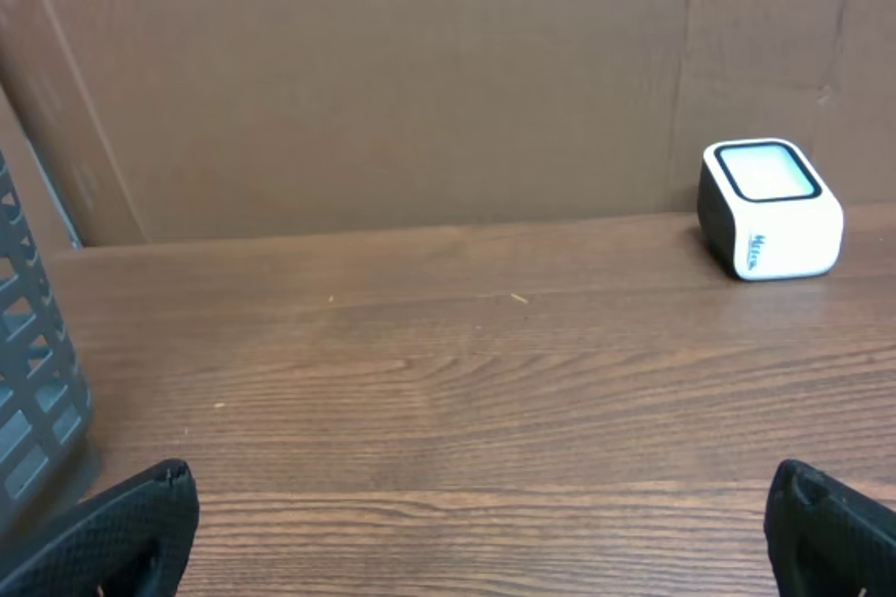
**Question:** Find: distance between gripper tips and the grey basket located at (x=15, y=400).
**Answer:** about 272 millimetres

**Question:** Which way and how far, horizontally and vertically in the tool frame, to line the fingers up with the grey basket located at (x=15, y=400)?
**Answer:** left by 219 millimetres / down by 84 millimetres

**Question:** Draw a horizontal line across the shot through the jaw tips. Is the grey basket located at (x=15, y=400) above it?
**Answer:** yes

